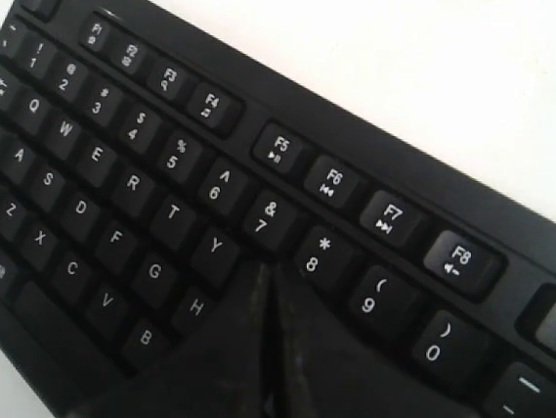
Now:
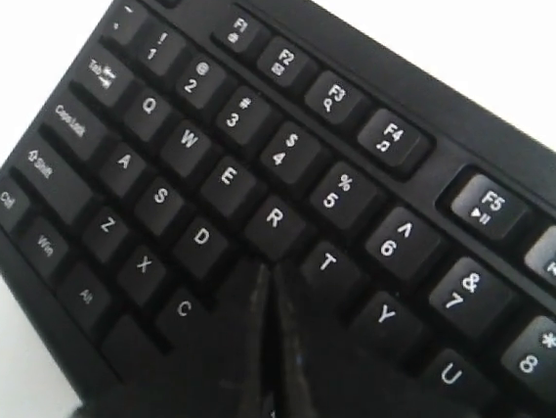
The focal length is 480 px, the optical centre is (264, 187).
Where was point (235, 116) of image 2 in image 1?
[98, 104]
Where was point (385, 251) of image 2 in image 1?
[212, 195]
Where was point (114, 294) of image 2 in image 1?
[21, 265]
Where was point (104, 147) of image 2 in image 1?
[3, 145]
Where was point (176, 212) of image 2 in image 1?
[61, 190]
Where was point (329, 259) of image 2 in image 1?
[174, 209]
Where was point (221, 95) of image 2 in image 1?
[87, 89]
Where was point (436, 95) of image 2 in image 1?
[242, 67]
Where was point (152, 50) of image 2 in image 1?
[33, 59]
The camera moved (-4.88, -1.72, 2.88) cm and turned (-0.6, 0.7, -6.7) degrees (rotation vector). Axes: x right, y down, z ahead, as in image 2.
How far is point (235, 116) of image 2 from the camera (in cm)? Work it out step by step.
Match in image 1: (98, 104)
Lens distortion: small
With the camera's turn undone = (98, 104) rotated by (0.6, -0.7, 6.7) degrees = (102, 79)
Shift in x = 102 - 235 = -133 px
Pixels from centre = 102 - 264 = -162 px
Depth = (focal length · move right - pixels from centre · move ahead) / shift = (480 · (-4.88) - (-162) · 2.88) / (-133) = (-2342.4 - (-466.56)) / (-133) = -1875.84 / (-133) = 14.1 cm
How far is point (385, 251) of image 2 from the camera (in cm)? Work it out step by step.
Match in image 1: (212, 195)
Lens distortion: small
With the camera's turn undone = (212, 195) rotated by (0.6, -0.7, 6.7) degrees = (206, 184)
Shift in x = 206 - 385 = -179 px
Pixels from centre = 206 - 264 = -58 px
Depth = (focal length · move right - pixels from centre · move ahead) / shift = (480 · (-4.88) - (-58) · 2.88) / (-179) = (-2342.4 - (-167.04)) / (-179) = -2175.36 / (-179) = 12.2 cm
